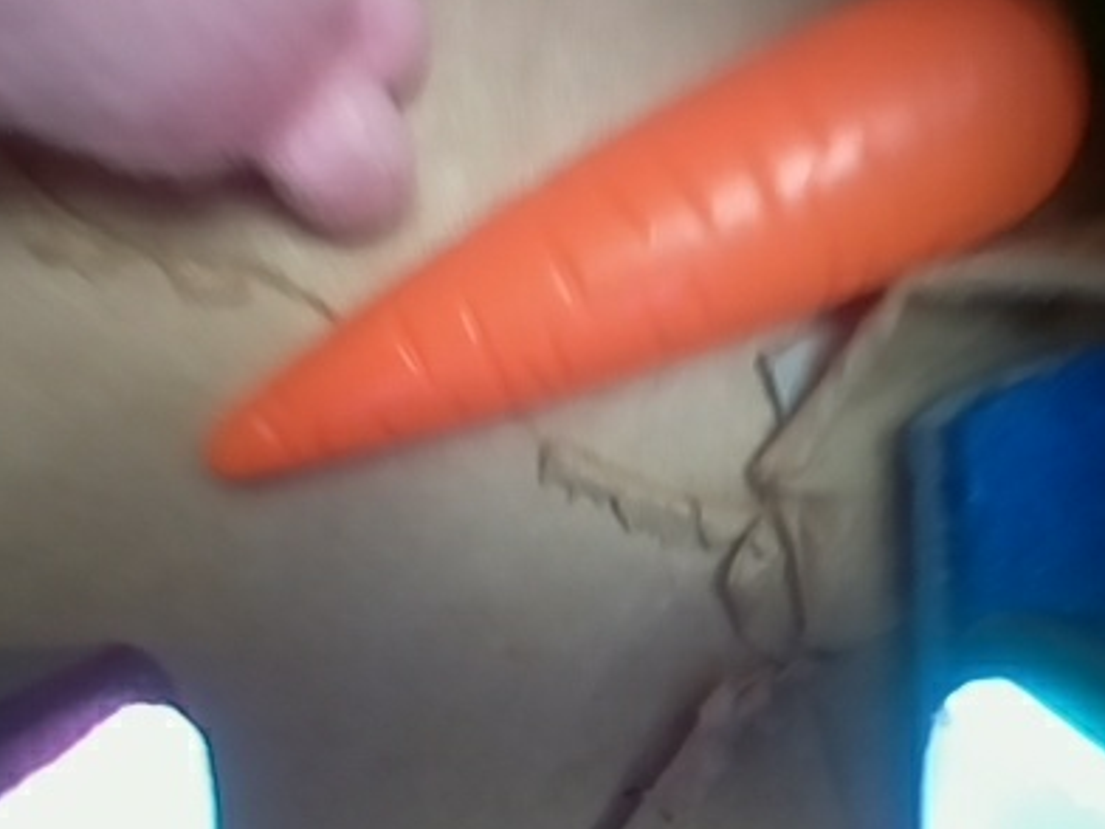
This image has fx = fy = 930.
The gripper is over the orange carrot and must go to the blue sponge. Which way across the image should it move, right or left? Right.
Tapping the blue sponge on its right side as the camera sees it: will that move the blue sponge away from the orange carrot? No.
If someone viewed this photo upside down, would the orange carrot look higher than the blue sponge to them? No.
